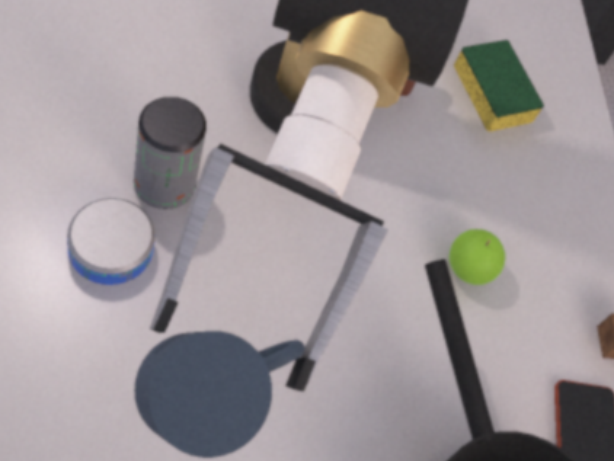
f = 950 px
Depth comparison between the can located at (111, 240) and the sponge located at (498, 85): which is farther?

the sponge

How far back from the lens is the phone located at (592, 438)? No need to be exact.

99 cm

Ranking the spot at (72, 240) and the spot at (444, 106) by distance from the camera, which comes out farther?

the spot at (444, 106)

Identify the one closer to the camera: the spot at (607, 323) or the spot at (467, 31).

the spot at (607, 323)

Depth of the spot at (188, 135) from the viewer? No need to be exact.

93 cm

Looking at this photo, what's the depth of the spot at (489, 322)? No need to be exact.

104 cm

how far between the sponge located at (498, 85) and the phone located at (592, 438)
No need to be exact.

43 cm

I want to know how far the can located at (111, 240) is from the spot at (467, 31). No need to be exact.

56 cm

